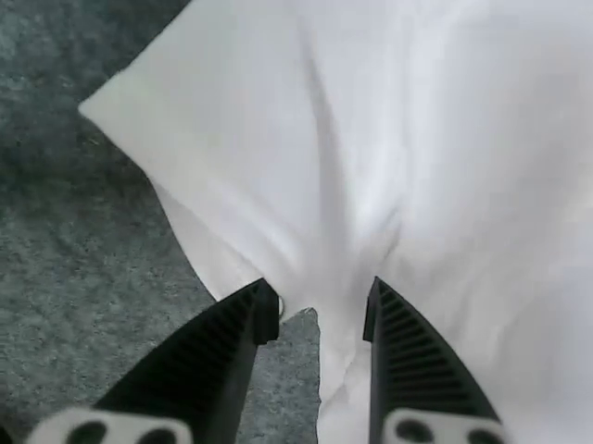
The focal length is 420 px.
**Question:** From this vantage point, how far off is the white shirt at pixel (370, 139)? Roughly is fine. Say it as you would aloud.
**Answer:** thirteen centimetres

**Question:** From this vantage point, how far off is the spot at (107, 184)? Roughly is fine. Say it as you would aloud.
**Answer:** fifteen centimetres

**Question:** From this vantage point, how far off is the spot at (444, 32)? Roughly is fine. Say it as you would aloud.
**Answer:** thirteen centimetres

